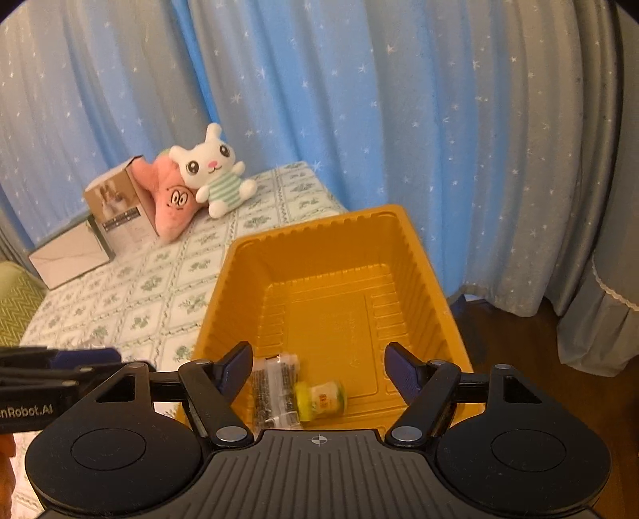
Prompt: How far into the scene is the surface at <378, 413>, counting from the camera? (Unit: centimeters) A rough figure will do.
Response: 23

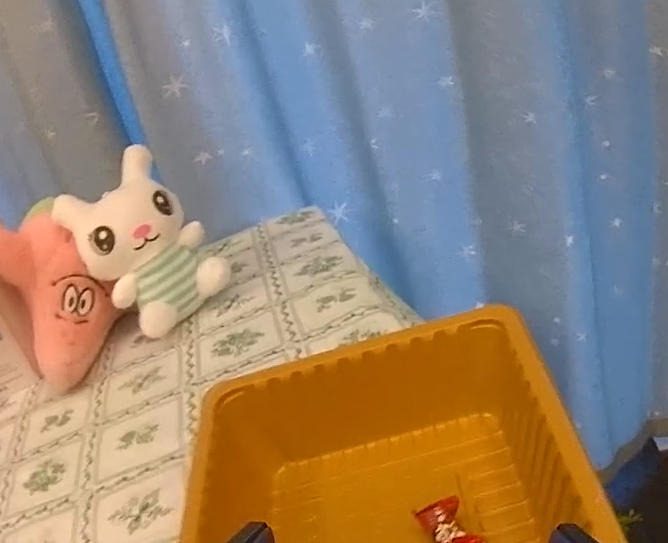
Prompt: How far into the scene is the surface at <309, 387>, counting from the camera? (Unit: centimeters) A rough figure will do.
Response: 41

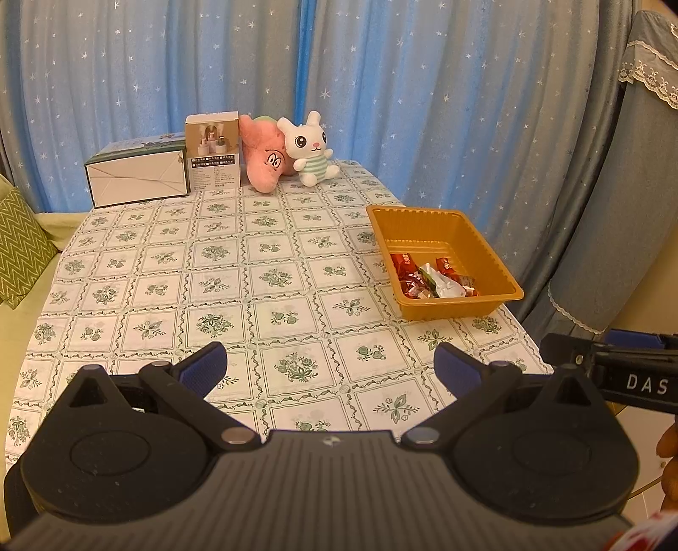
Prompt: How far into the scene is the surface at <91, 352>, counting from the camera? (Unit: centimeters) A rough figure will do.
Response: 34

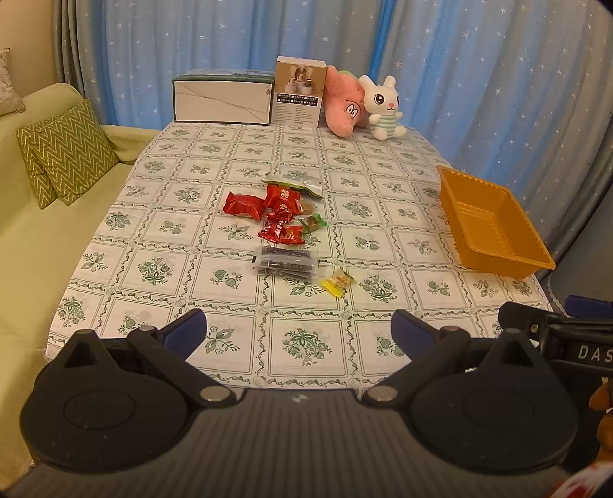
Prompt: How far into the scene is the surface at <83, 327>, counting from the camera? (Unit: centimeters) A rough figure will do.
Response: 27

